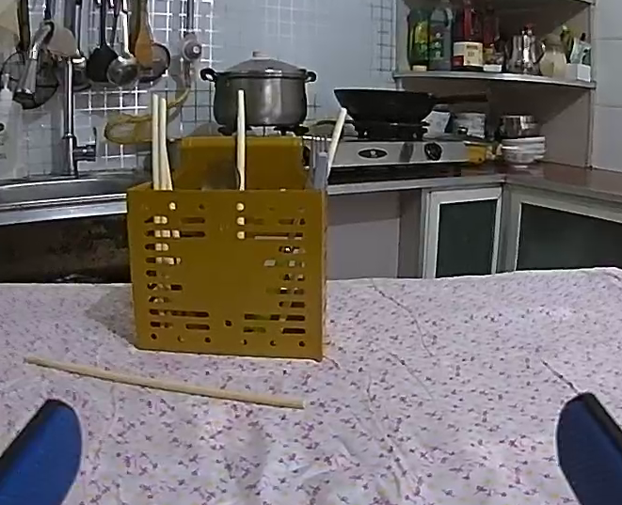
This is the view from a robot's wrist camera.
The camera depth at the spot at pixel (426, 404) is 0.37 m.
Between the spot at pixel (222, 494) and the spot at pixel (472, 63), the nearer to the camera turns out to be the spot at pixel (222, 494).
Seen from the camera, of the spot at pixel (228, 196) and the spot at pixel (418, 112) the further one is the spot at pixel (418, 112).
The segment joining the spot at pixel (275, 26) and the spot at pixel (222, 494) has a length of 1.73 m.
The 3D distance between the spot at pixel (426, 404) and the spot at pixel (418, 112) comes to 1.38 m.
distance from the spot at pixel (228, 196) to the spot at pixel (472, 63) is roughly 1.73 m
In this image, the depth of the spot at pixel (249, 12) is roughly 1.72 m.
The estimated depth of the spot at pixel (275, 26) from the camera is 1.78 m.
